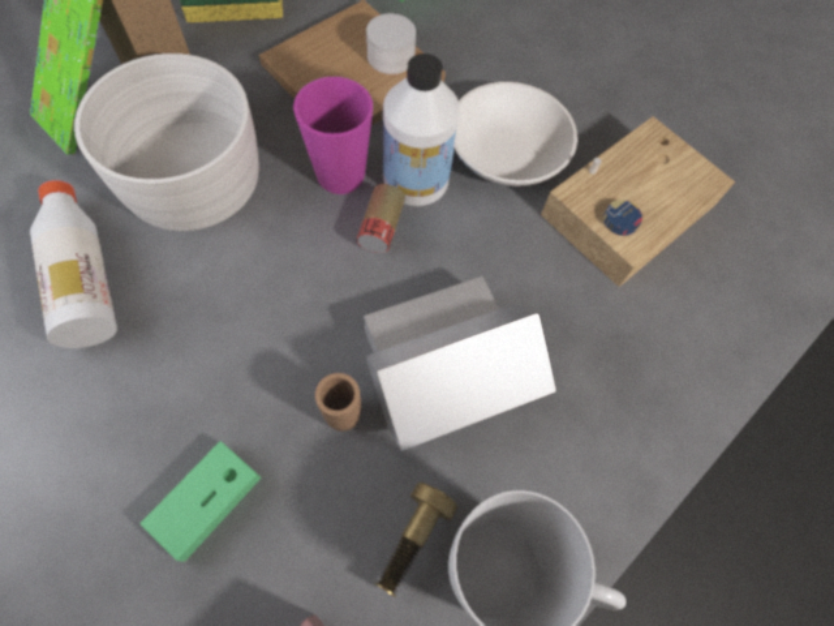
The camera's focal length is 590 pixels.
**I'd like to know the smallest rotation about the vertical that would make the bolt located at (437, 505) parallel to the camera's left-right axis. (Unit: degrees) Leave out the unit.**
59

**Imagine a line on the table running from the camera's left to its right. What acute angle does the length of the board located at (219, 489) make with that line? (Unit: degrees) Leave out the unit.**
51

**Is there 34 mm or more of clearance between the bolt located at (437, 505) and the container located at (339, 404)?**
Yes.

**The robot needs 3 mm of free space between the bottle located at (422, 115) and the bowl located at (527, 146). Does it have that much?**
Yes.

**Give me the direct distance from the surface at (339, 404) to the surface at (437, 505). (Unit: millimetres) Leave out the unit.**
125

